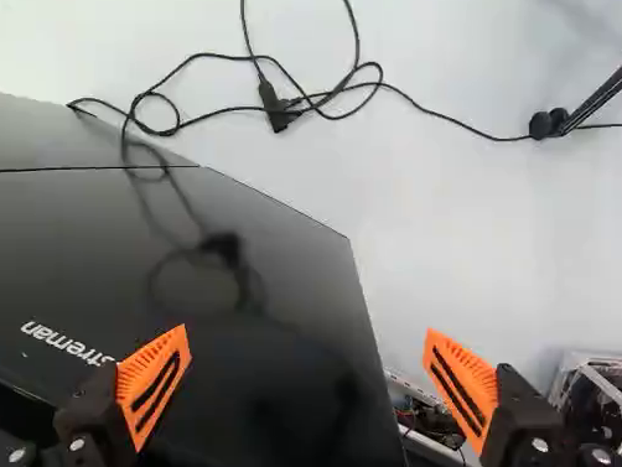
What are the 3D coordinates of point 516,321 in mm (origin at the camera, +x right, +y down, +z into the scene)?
(674, 290, 950)

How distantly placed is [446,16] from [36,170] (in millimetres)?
915

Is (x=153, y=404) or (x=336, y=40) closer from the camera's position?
(x=153, y=404)

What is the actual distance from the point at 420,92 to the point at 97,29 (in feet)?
2.860

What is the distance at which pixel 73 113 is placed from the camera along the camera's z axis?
0.790 m

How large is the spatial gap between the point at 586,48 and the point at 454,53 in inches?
13.17

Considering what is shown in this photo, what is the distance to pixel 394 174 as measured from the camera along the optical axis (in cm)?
87.7

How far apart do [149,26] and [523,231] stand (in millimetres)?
1181

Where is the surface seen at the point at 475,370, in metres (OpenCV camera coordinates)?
(0.076, 0.063, 0.130)

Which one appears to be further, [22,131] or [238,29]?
[238,29]

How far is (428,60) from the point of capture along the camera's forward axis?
816mm

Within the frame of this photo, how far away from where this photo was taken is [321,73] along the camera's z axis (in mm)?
832

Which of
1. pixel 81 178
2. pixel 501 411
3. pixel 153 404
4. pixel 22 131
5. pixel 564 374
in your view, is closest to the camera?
pixel 501 411

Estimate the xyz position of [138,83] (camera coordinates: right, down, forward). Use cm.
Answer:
(-47.4, -40.7, 85.4)

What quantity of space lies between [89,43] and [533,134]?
1.202 metres

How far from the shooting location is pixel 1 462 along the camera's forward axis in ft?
0.276

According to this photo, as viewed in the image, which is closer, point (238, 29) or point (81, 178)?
point (81, 178)

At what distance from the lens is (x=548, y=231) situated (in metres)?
0.893

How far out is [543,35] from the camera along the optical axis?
79.4cm

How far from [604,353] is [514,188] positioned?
682 millimetres

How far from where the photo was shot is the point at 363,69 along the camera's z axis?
2.711 ft

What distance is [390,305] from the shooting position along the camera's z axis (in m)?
0.952

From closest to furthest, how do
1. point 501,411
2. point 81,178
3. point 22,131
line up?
point 501,411 → point 81,178 → point 22,131
